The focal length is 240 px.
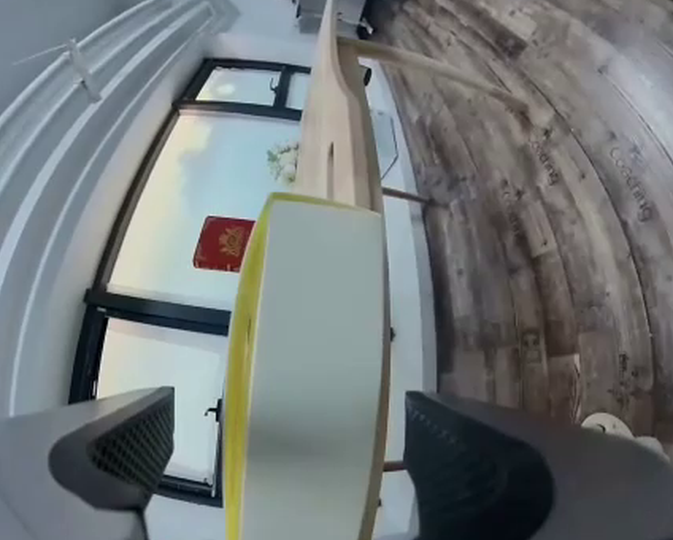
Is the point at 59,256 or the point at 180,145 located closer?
the point at 59,256

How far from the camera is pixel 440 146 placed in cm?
119.2

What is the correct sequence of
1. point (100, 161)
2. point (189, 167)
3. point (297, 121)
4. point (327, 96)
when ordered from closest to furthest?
point (327, 96)
point (100, 161)
point (189, 167)
point (297, 121)

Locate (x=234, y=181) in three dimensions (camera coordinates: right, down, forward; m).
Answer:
(-0.654, -0.593, 1.430)

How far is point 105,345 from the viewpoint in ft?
2.824

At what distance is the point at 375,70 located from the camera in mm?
1972

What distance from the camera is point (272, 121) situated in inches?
68.08

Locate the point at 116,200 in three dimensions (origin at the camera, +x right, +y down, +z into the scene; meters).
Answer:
(-1.264, -0.428, 1.010)

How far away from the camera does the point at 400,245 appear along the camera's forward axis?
51.21 inches

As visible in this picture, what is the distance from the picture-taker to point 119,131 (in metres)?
0.948

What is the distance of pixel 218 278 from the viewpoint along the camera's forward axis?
119.1 centimetres

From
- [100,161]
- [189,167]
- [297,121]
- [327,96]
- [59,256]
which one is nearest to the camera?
[327,96]

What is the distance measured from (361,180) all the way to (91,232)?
4.675 ft

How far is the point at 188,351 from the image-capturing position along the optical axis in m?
1.025

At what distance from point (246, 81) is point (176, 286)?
2.055m

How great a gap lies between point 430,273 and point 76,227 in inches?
69.10

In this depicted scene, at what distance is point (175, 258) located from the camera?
3.761 ft

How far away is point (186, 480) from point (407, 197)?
1796 millimetres

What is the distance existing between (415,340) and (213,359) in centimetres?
99.2

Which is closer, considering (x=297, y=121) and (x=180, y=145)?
(x=180, y=145)

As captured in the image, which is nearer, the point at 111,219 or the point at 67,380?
the point at 67,380

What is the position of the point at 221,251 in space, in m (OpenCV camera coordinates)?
(-0.326, -0.054, 0.630)

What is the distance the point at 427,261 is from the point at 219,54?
270.6cm
